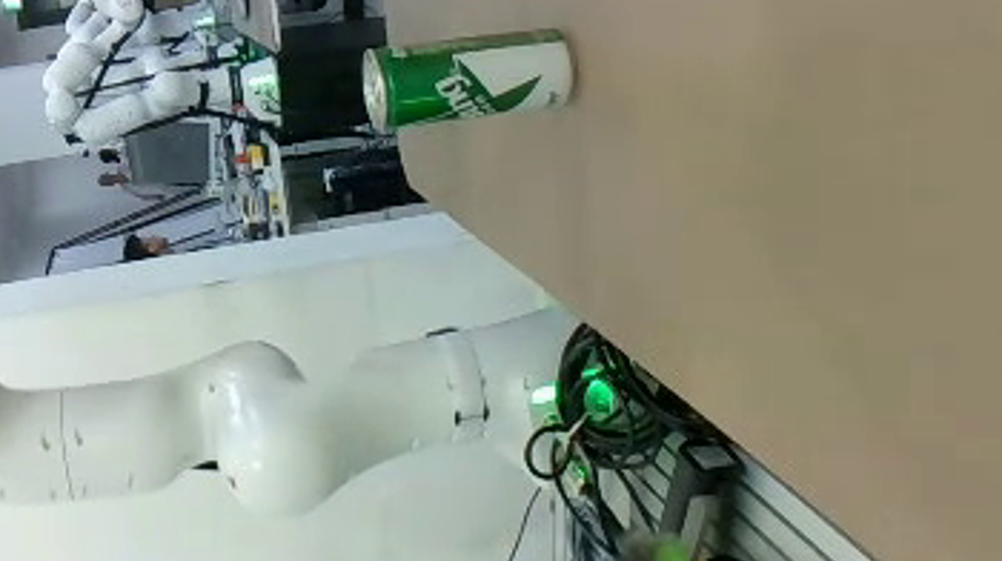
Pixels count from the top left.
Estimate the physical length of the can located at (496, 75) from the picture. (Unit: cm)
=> about 13.7 centimetres
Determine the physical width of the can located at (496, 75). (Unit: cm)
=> about 4.8 centimetres
